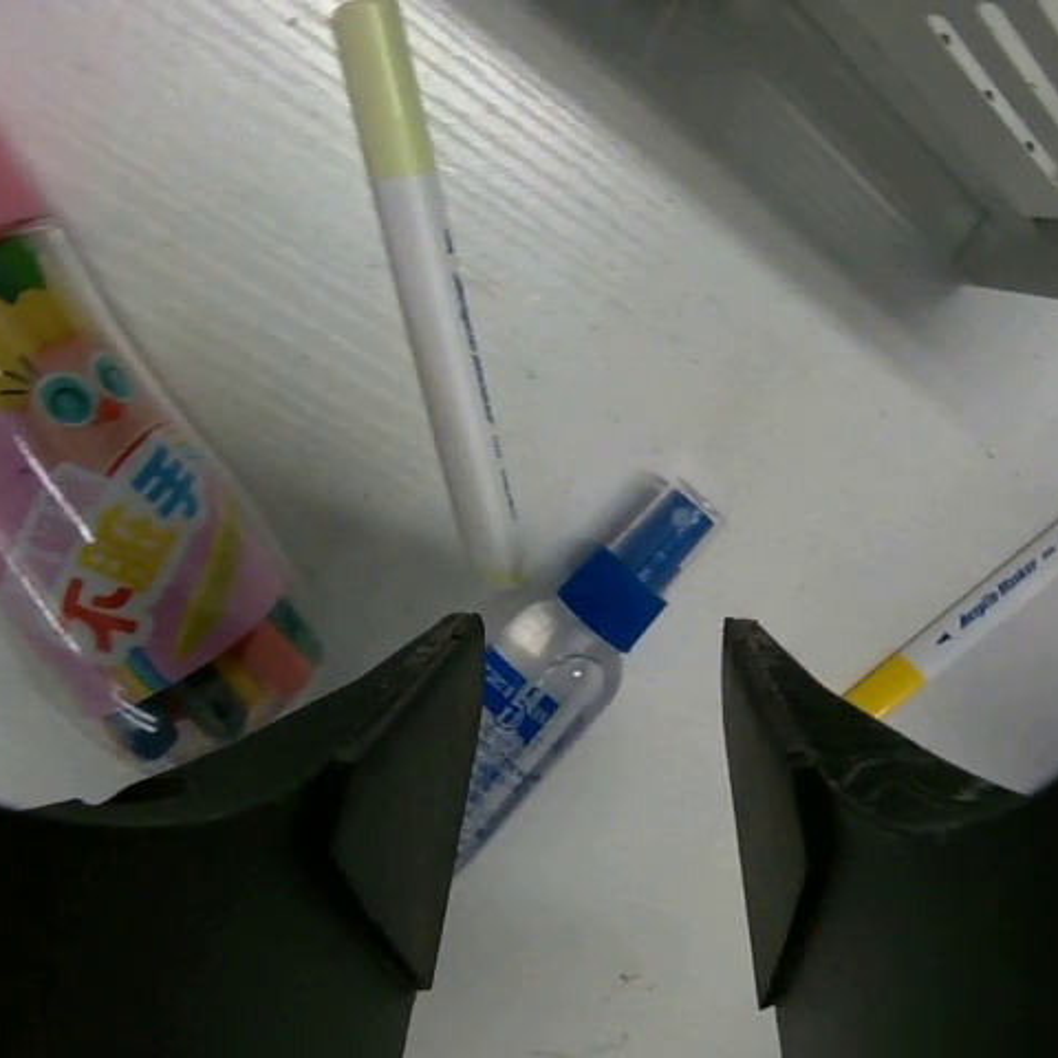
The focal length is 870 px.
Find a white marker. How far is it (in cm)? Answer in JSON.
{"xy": [373, 49], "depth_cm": 16.3}
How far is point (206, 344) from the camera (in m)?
0.17
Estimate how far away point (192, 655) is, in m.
0.15
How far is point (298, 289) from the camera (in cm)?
17.5
